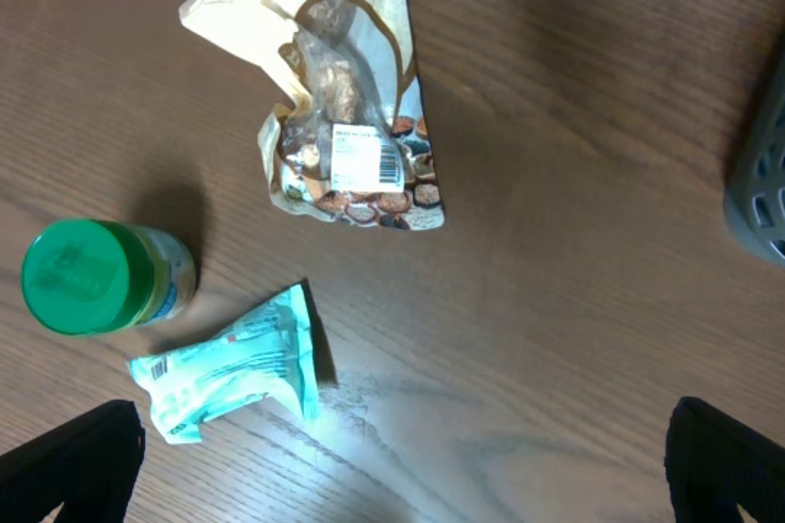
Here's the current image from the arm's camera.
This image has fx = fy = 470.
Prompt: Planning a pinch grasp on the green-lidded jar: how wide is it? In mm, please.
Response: 61

